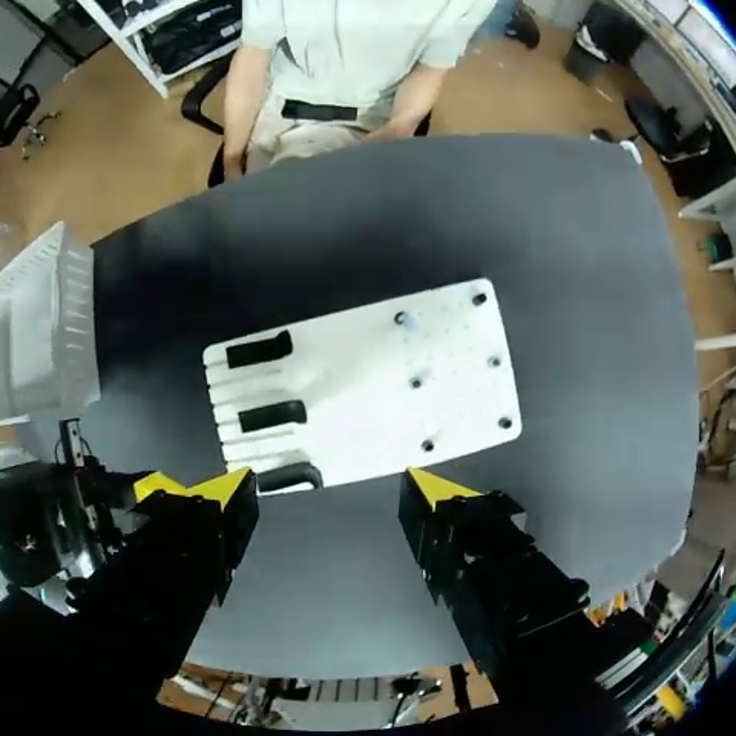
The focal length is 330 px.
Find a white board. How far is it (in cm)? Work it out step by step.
Location: (416, 391)
Edge pixels: (343, 311), (384, 475)
Apparent span = sqrt((384 - 343)^2 + (475 - 311)^2) = 169 px
Physical span ≈ 16.1 cm
Distance from the camera = focal length * physical span / apparent span = 330 * 16.1 / 169 = 31.4 cm
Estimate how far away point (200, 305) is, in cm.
32.7
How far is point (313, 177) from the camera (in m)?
0.320
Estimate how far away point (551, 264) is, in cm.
29.2
